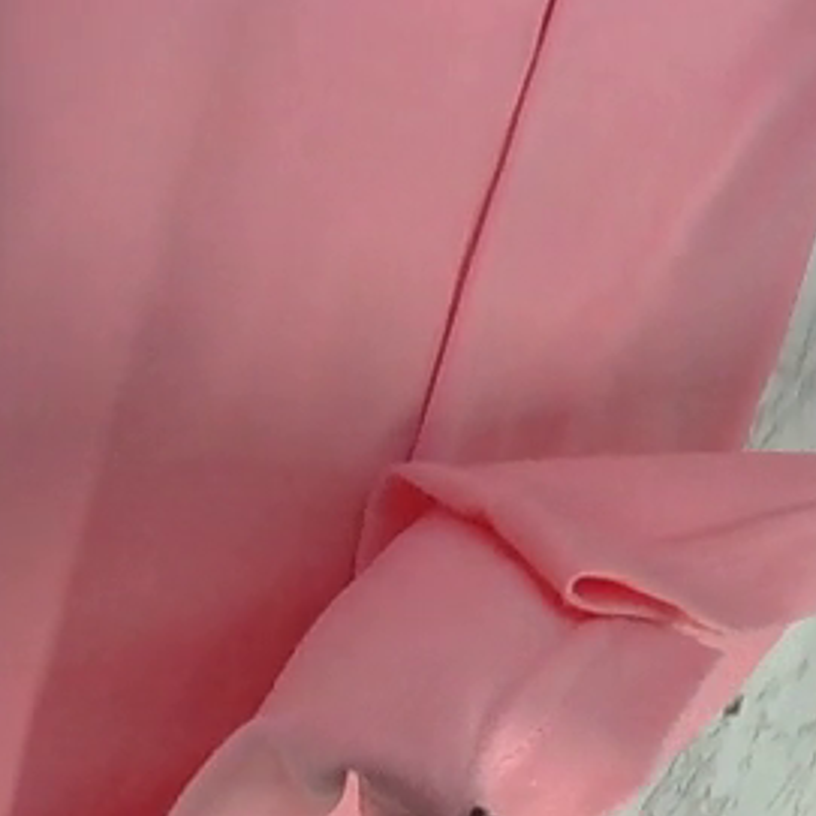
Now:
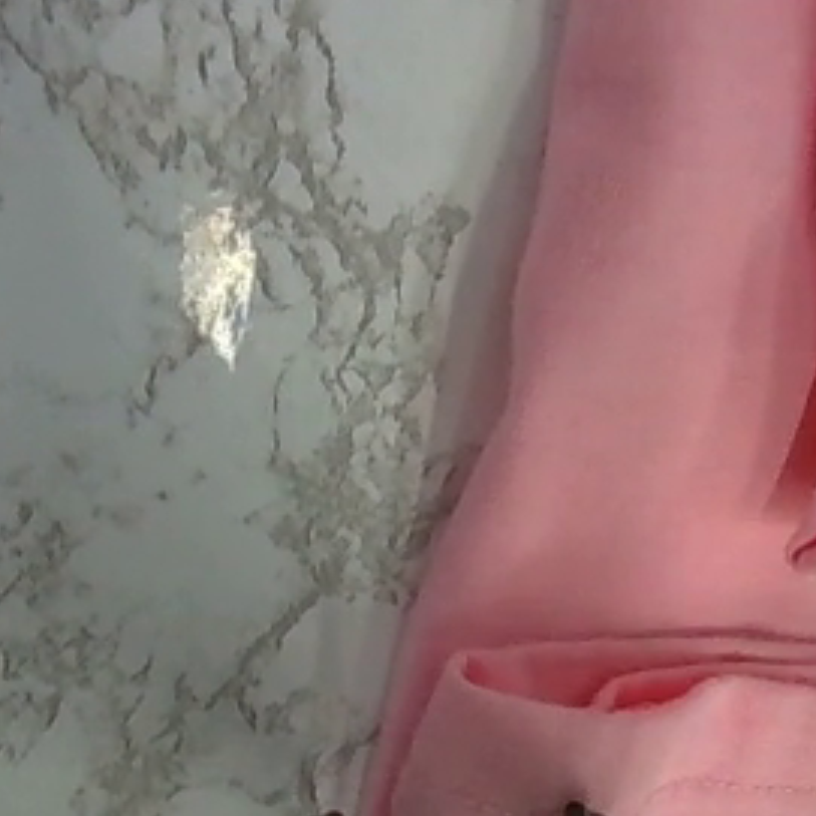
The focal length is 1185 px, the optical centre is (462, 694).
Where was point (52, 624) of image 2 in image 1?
out of view
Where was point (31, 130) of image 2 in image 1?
out of view
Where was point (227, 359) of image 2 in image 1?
out of view
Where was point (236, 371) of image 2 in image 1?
out of view
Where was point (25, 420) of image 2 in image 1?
out of view
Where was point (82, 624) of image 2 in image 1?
out of view
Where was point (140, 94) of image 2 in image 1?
out of view
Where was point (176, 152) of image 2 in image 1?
out of view
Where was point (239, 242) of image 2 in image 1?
out of view
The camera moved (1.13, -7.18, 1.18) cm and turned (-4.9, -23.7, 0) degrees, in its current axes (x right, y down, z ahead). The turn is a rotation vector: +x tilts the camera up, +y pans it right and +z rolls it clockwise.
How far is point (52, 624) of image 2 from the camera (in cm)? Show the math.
Same point in image 1: out of view, so can't triangulate
Estimated depth ~ 12.6 cm
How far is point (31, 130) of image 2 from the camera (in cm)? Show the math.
Same point in image 1: out of view, so can't triangulate
Estimated depth ~ 10.1 cm
